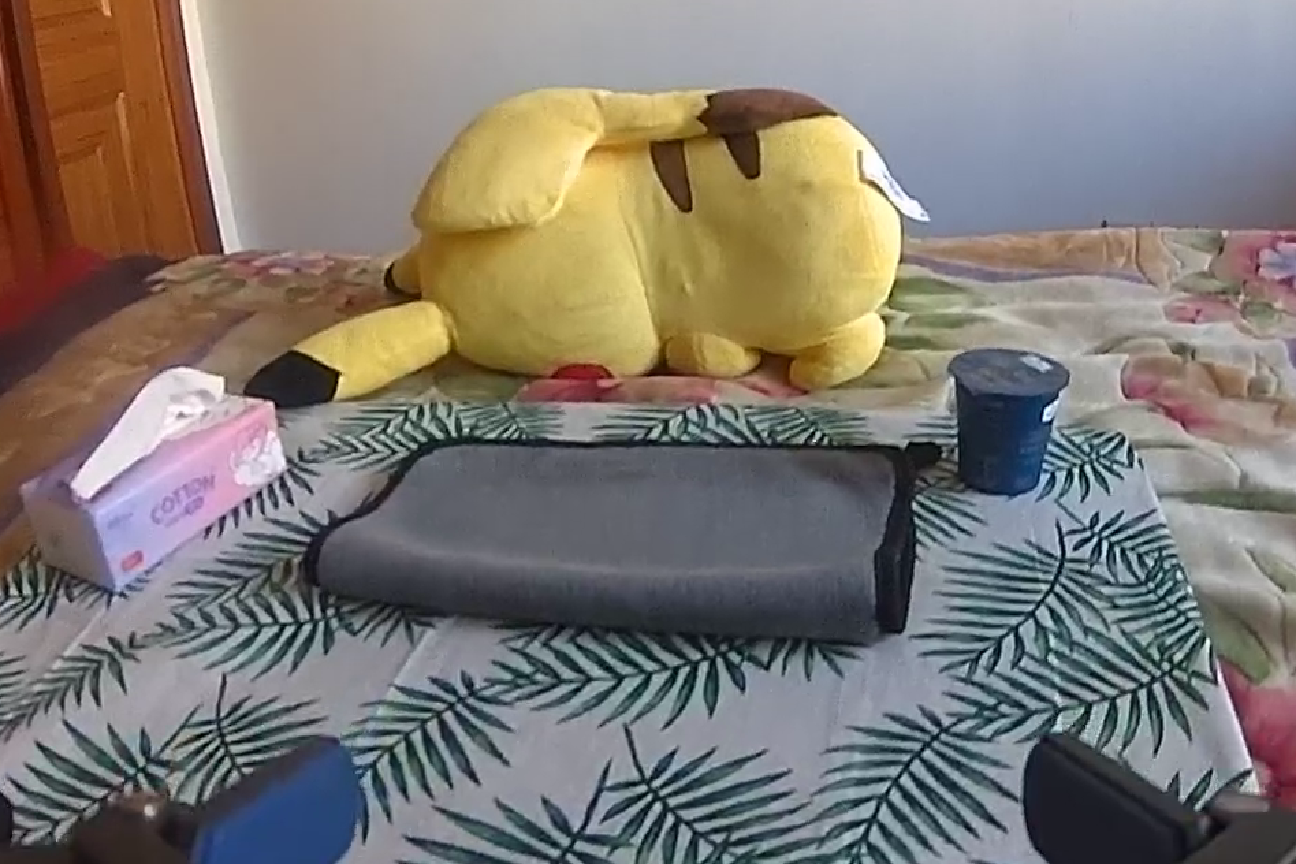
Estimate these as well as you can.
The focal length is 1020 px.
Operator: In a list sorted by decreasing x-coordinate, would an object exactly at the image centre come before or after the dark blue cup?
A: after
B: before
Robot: A
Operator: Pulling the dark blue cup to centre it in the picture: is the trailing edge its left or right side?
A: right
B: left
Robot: A
